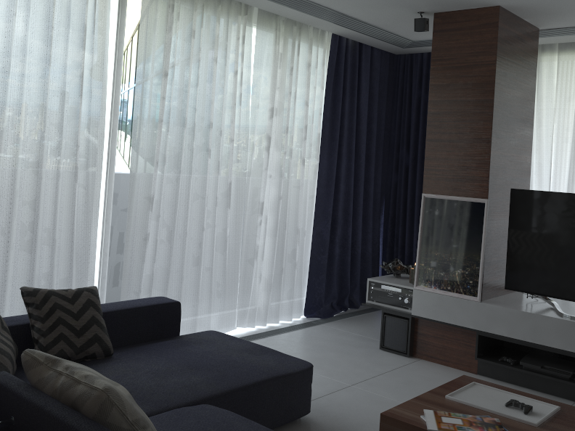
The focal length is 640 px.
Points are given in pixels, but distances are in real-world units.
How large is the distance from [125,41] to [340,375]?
2.66 meters

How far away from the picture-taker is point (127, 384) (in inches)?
113

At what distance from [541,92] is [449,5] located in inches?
67.6

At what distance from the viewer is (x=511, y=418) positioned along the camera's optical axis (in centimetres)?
284

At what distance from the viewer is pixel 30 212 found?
3725 mm

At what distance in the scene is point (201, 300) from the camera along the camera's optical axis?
485cm

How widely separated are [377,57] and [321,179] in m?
1.44

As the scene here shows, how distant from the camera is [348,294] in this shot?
20.3 feet

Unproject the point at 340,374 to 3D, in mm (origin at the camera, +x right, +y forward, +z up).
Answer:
(342, 4338, -1036)

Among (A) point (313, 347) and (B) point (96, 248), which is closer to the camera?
(B) point (96, 248)

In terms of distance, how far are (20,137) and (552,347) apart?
3.49 m

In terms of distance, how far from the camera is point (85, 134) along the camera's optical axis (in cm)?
395

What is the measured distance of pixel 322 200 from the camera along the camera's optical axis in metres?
5.82

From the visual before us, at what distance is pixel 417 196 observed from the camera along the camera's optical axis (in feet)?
20.8

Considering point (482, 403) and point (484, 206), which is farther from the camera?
point (484, 206)

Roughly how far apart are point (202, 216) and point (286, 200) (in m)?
0.98

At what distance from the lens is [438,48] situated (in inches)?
184

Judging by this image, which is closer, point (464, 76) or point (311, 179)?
point (464, 76)

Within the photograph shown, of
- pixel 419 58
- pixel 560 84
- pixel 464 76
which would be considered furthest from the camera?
pixel 419 58

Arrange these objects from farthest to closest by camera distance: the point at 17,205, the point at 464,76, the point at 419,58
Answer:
the point at 419,58, the point at 464,76, the point at 17,205

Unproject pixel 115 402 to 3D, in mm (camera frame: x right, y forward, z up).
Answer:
(-481, 1841, -520)

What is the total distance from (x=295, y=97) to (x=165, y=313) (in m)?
2.38

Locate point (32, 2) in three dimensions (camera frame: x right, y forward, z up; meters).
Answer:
(-1.50, 3.62, 1.25)
